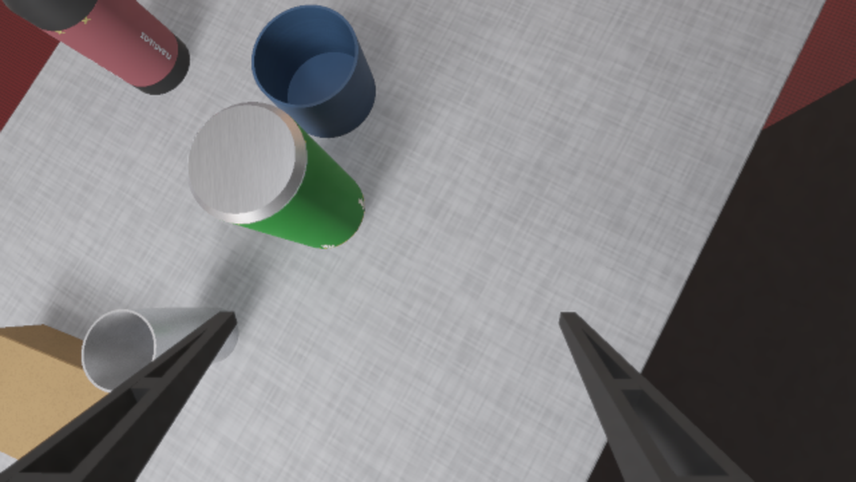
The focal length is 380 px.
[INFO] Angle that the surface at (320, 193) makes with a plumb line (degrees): 0 degrees
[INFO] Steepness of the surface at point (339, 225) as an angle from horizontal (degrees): 90 degrees
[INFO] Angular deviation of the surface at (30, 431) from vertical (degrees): 90 degrees
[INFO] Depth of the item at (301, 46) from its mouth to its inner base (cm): 5.2 cm
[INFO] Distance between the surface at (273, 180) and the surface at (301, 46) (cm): 18.3 cm
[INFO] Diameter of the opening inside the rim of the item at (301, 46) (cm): 7.6 cm
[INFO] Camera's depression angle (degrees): 80 degrees
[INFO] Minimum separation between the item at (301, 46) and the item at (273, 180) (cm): 2.9 cm
